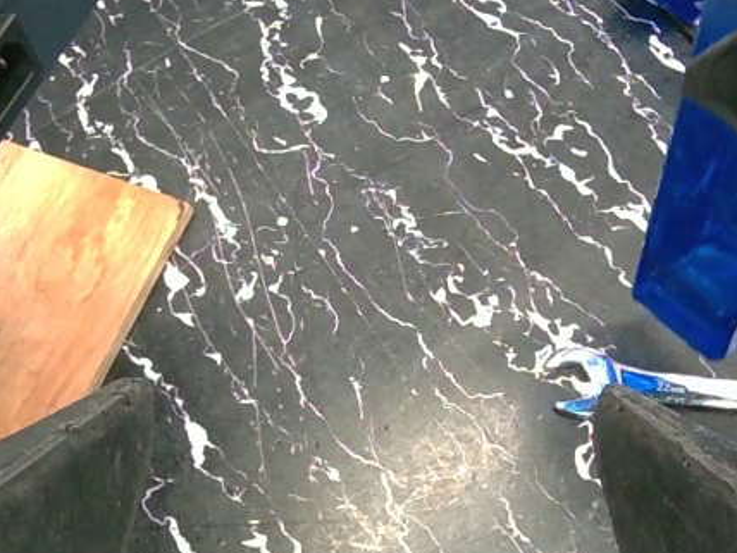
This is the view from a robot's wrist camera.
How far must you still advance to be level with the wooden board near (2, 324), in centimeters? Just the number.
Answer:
20.7
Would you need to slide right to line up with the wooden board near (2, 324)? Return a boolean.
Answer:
False
